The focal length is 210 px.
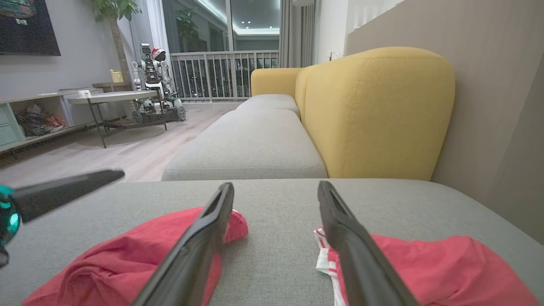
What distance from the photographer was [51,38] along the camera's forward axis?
74.95 inches

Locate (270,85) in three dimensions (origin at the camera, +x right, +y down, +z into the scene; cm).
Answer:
(-2.8, -80.9, 252.1)

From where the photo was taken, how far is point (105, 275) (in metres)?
0.194

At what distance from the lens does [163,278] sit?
0.062 meters

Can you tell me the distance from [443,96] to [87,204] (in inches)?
32.06

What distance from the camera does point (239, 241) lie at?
1.007 feet

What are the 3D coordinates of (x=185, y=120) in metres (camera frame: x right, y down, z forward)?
(-1.140, -0.427, 2.757)

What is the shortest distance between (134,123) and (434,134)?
2880mm

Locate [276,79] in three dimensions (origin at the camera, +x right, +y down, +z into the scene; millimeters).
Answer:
(52, -860, 2478)

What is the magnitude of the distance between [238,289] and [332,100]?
57.0cm

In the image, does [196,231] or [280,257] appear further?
[280,257]

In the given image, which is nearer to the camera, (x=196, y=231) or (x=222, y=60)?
(x=196, y=231)

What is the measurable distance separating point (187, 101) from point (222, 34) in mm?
1222

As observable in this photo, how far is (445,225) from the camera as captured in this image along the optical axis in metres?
0.339

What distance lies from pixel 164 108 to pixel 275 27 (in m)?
1.981

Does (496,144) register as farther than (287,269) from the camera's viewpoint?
Yes

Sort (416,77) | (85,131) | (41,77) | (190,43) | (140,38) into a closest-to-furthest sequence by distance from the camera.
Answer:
(416,77), (41,77), (85,131), (140,38), (190,43)

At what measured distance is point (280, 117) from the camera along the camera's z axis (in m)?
1.176

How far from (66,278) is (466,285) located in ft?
1.285

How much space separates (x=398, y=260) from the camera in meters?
0.229

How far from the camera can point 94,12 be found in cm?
235.9

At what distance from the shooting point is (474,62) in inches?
18.47

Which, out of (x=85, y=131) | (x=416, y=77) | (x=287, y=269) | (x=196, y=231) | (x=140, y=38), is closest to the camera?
(x=196, y=231)
